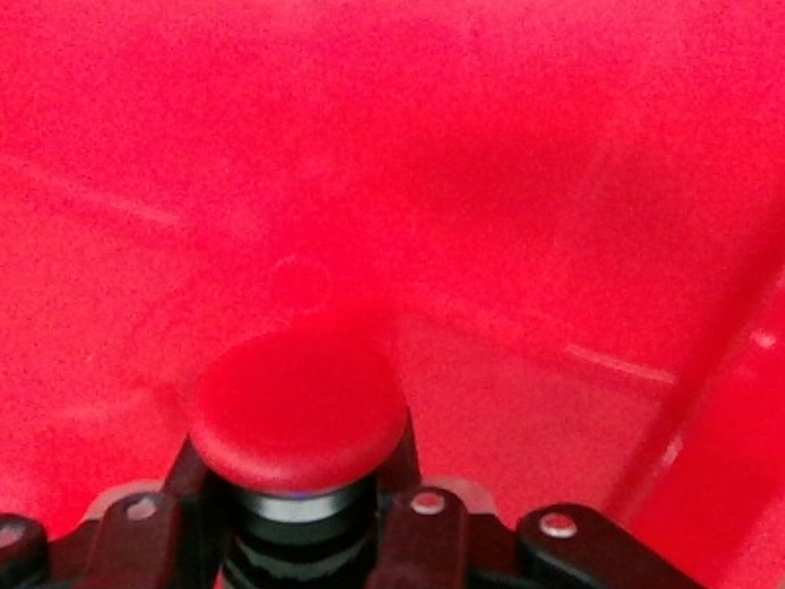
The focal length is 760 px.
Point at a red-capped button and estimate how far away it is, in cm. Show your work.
Pixel: (297, 413)
Endpoints: (193, 414), (407, 414)
Size in pixels = 407 − 193 = 214 px
True size ≈ 3.7 cm
Distance = focal length × true size ÷ size in pixels = 760 × 3.7 ÷ 214 = 13.1 cm
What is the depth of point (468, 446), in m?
0.209
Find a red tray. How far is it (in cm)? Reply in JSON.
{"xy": [528, 50], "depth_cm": 16.7}
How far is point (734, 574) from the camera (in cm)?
18.4
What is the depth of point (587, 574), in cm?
9.9
